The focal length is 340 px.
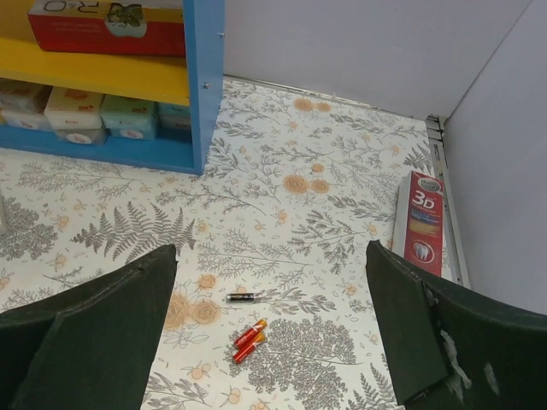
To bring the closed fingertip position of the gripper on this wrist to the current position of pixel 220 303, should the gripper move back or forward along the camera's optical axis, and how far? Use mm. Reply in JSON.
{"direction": "forward", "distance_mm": 261}

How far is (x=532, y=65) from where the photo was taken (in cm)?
48.1

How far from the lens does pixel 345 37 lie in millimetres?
598

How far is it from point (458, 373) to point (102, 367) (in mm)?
87

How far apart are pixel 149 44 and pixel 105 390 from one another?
1.444 ft

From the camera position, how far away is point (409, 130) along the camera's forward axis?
655 millimetres

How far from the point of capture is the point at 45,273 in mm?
400

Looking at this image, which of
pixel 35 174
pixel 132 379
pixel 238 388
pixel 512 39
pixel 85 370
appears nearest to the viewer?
pixel 85 370

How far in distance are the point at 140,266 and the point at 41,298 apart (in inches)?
14.25

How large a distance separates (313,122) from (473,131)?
28.6cm

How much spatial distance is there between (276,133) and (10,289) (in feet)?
1.43

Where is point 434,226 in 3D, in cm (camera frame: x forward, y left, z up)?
(47.4, -22.8, -2.6)

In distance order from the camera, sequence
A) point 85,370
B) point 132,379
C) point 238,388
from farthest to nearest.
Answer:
point 238,388
point 132,379
point 85,370

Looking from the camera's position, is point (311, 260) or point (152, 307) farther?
point (311, 260)

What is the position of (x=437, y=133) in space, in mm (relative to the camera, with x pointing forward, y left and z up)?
(677, -331, 152)

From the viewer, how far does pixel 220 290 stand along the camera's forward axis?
420 millimetres

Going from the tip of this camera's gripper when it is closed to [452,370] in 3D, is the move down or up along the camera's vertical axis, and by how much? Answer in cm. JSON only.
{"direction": "down", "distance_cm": 1.9}

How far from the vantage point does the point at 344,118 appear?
64.6 centimetres

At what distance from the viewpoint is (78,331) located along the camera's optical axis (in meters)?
0.07

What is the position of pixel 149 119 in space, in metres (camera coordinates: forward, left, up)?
(0.485, 0.181, 0.130)

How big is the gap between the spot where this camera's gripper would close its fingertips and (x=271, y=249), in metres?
0.32

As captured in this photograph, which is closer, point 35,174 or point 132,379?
point 132,379

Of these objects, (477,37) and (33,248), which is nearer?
(33,248)

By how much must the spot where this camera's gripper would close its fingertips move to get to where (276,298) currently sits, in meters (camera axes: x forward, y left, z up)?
(0.276, -0.005, -0.094)

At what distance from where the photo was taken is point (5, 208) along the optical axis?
0.44 meters

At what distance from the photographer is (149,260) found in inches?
4.71

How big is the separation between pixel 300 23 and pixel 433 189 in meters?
0.37
